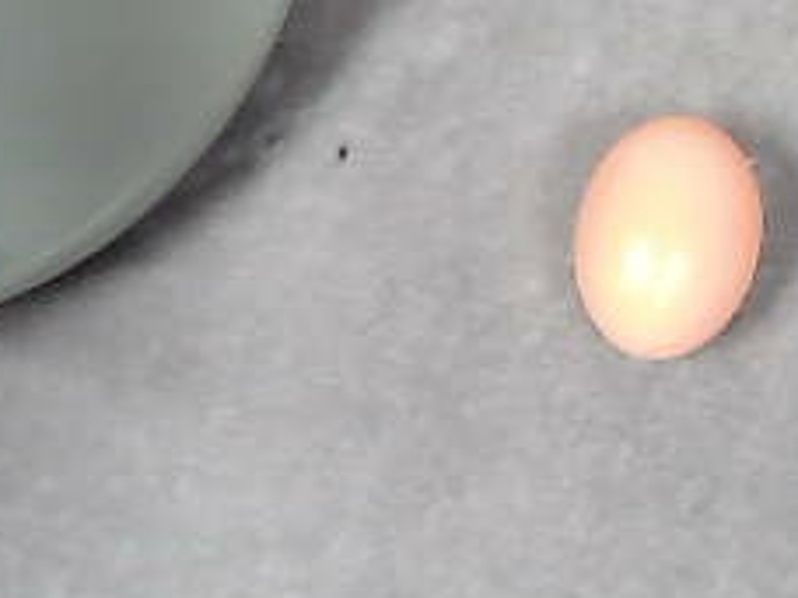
### Would a gripper nudging the pot @ (96, 78) straight to the image's closest side edge push it right or left?
Left

### If the robot was trying to centre the pot @ (96, 78), did its aim overshoot to the left?
No

